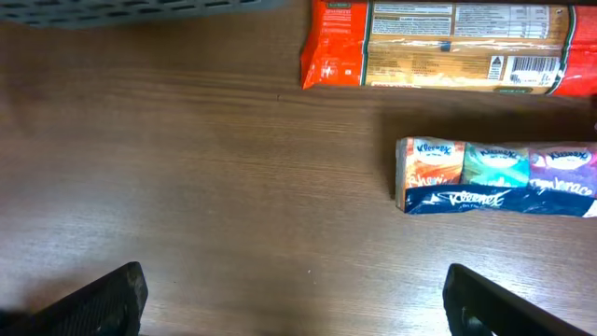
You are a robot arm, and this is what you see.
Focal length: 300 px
### Which direction of camera yaw, left or right, would bring the tissue multipack near (493, 177) closer to the middle of the image?
right

### Sorting the image centre and the orange biscuit packet near (438, 42) by x ascending, which comes first, the object or the centre?
the centre

### In the camera's view, which direction should the gripper travel to reach the orange biscuit packet near (438, 42), left or right?
right

### To come at the tissue multipack near (493, 177) from its side facing away from the gripper, should you approach it from its left or right, in the camera's view?
right

